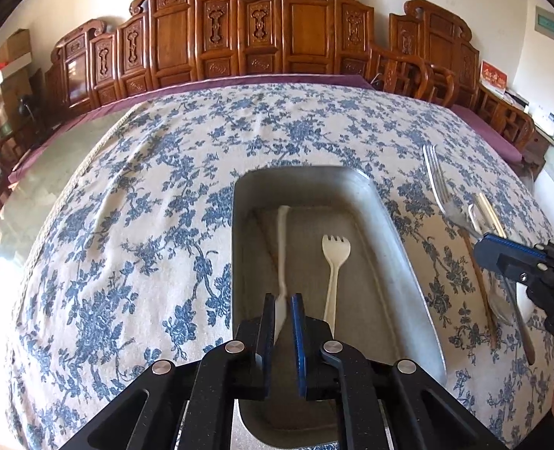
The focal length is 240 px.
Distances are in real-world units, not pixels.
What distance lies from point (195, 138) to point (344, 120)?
10.77 inches

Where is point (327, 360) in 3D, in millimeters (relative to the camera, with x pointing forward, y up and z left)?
(72, -47, -18)

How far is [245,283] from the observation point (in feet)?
0.639

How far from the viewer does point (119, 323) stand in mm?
168

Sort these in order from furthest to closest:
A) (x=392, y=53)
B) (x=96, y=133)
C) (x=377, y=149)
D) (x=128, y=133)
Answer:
(x=392, y=53) → (x=96, y=133) → (x=128, y=133) → (x=377, y=149)

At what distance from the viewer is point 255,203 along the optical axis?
232mm

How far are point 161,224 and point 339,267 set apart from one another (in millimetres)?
191

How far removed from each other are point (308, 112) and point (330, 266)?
344mm

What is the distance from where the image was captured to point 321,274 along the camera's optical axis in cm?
20.3

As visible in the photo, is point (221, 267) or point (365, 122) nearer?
point (221, 267)

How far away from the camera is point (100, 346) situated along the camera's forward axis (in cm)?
15.0

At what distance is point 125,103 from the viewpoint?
94.9cm

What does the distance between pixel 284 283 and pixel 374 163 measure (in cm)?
22.8

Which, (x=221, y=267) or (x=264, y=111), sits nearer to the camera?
(x=221, y=267)

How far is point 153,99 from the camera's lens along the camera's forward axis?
0.530m

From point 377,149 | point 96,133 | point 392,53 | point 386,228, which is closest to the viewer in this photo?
point 386,228

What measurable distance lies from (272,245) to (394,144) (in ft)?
0.970

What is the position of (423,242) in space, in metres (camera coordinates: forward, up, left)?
(0.226, -0.016, -0.161)

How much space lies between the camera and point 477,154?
38.6cm

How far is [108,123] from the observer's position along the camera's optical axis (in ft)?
1.572

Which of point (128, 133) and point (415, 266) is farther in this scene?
point (128, 133)

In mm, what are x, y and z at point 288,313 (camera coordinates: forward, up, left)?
(181, -71, -9)

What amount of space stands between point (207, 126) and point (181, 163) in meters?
0.119
